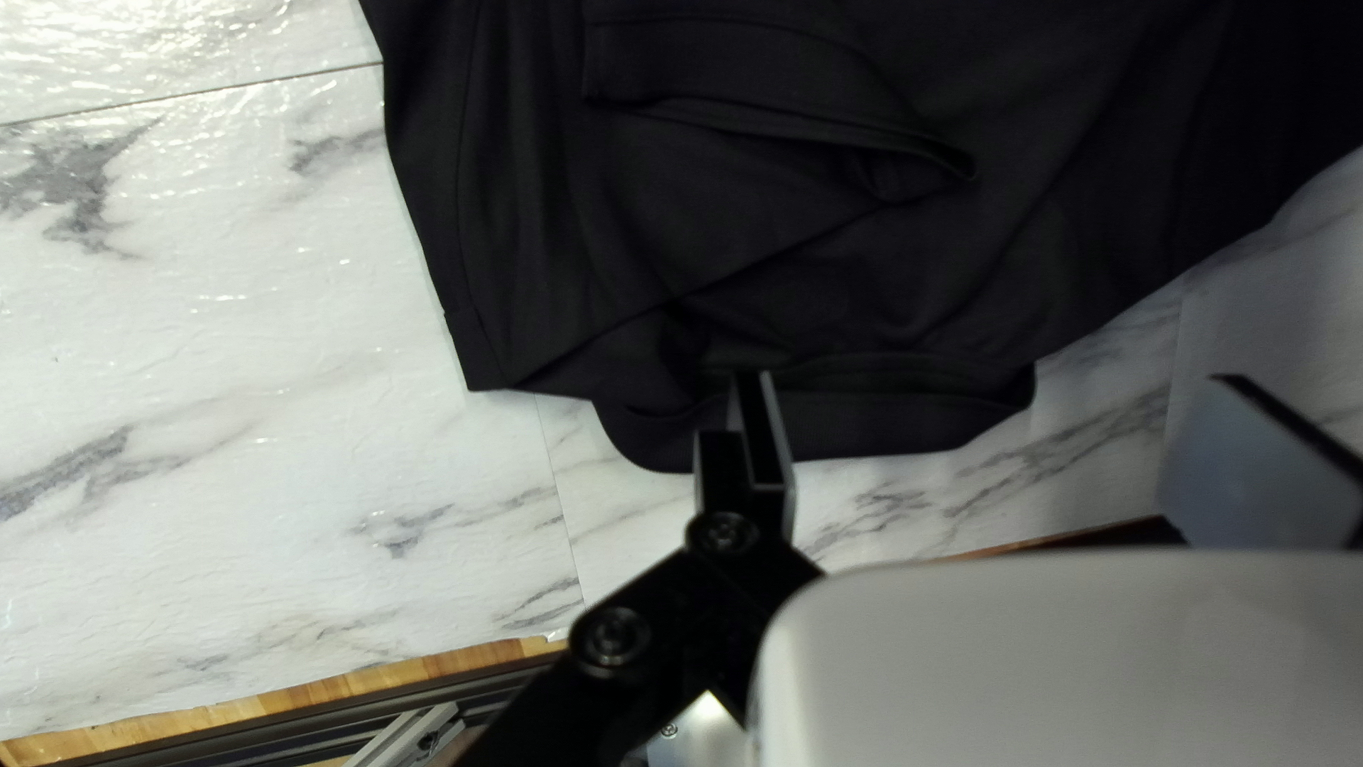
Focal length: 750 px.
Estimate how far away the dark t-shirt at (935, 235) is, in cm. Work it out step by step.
Real size ≈ 35.2 cm
Endpoints: (419, 235), (1241, 235)
Size in pixels = 1241 − 419 = 822 px
Depth = focal length × real size / size in pixels = 750 × 35.2 / 822 = 32.1 cm
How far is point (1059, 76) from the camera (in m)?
0.298
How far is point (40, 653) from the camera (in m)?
0.351
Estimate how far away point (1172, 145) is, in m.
0.315
